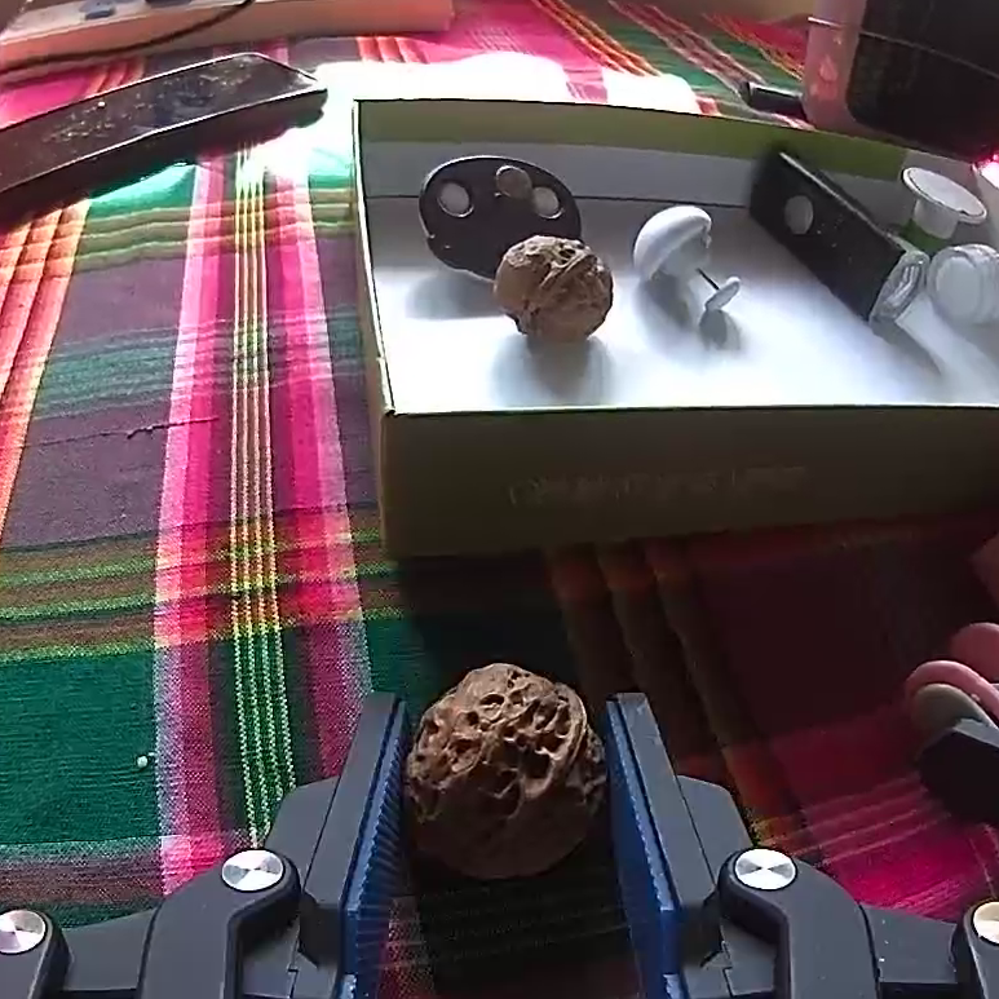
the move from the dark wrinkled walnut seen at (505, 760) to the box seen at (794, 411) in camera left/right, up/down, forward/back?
right by 5.2 cm; up by 5.1 cm; forward by 3.4 cm

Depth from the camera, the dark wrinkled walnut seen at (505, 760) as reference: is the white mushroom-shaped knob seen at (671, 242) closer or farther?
farther

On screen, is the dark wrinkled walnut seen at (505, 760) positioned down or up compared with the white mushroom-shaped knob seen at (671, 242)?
down

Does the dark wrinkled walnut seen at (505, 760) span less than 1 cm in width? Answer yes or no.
no

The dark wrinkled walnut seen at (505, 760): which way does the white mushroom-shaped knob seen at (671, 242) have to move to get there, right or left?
left

